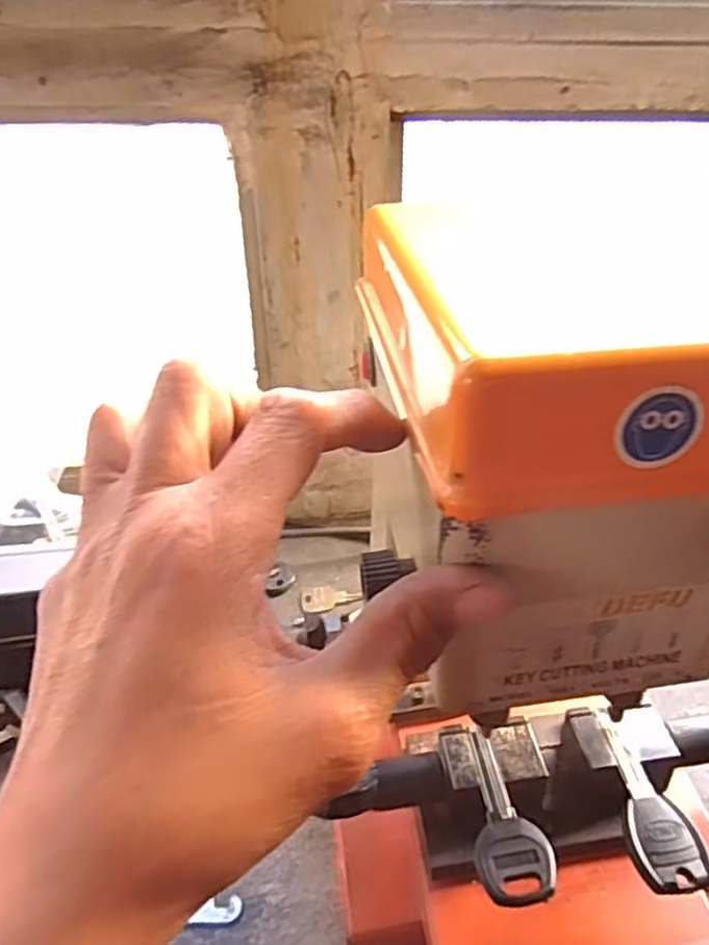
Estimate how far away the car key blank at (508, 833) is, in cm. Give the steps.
Edge pixels: (471, 733), (557, 884)
Real span ≈ 6.4 cm
Apparent span = √((557 − 471)² + (884 − 733)²) = 174 px
Focal length ≈ 740 px
Distance from the camera = focal length × real span / apparent span = 740 × 6.4 / 174 = 27.2 cm
